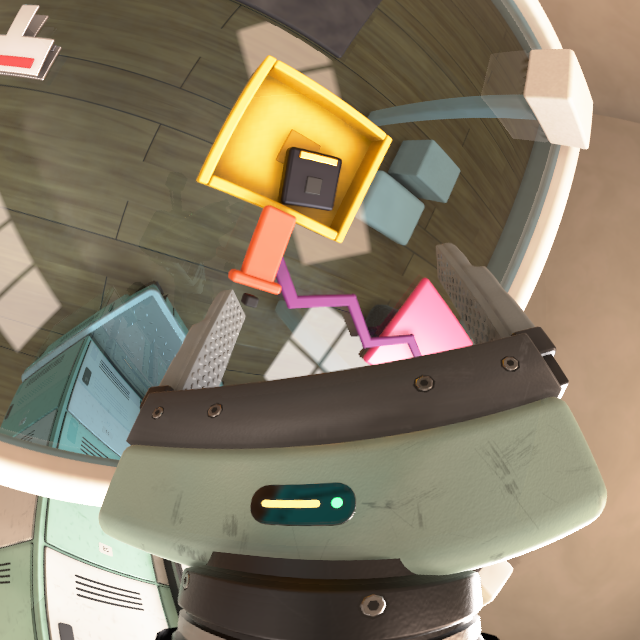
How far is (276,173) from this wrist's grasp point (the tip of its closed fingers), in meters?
0.120

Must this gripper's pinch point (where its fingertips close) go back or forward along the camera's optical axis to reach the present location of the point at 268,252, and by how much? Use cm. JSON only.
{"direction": "forward", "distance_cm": 4.9}

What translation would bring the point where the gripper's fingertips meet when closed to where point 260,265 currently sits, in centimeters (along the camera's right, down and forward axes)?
(-5.0, -1.8, 4.9)

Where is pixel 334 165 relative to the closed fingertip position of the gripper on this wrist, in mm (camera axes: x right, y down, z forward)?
(4, -105, 59)

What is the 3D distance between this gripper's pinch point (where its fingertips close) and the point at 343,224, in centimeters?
10.4

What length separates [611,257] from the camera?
99.2 cm

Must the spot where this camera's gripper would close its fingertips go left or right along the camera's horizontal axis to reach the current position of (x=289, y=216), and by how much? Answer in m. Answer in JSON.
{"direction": "left", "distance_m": 0.030}

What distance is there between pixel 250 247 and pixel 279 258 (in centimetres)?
2.3

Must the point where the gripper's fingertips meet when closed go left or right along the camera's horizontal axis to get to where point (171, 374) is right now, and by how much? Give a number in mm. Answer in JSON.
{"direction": "left", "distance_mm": 68}

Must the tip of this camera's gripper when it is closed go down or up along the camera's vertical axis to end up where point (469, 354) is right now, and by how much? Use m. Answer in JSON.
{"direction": "down", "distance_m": 0.028}

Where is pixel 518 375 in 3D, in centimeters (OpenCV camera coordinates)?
(4.3, 1.2, 5.1)

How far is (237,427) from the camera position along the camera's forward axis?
0.201ft

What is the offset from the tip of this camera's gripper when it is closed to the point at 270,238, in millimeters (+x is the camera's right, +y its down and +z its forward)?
(-43, -38, 47)

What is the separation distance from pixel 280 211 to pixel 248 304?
7.1 cm

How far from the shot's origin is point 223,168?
18.8 centimetres

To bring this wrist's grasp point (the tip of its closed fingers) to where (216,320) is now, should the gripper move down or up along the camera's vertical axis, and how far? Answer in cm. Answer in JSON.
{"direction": "down", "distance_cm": 2.1}

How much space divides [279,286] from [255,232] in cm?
4.4

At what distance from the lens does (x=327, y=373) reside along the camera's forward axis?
68 millimetres

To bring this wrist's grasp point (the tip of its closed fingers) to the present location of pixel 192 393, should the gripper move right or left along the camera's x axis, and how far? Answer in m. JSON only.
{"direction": "left", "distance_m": 0.043}

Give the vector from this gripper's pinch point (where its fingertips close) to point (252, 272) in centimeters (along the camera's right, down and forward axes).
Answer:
(-5.5, -1.3, 4.7)
